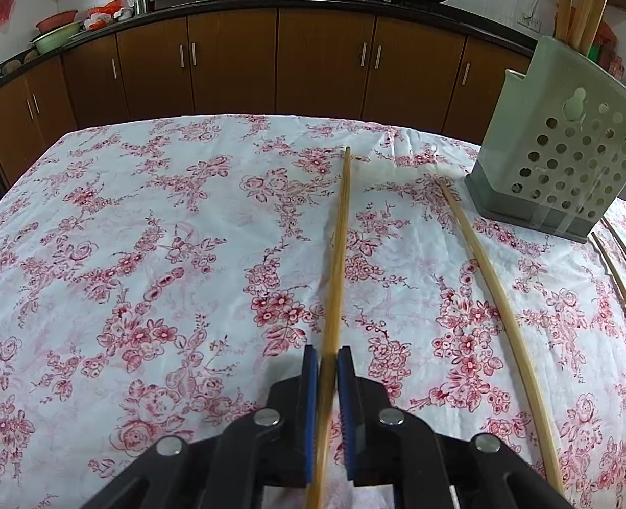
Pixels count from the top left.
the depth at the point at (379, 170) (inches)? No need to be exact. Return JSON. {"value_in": 9}
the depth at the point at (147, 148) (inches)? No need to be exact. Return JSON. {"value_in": 10}
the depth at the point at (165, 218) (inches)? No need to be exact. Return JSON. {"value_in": 7}
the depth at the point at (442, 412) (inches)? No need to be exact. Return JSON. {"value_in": 4}
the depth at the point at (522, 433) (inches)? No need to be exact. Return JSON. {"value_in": 4}
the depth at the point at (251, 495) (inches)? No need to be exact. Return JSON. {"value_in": 2}
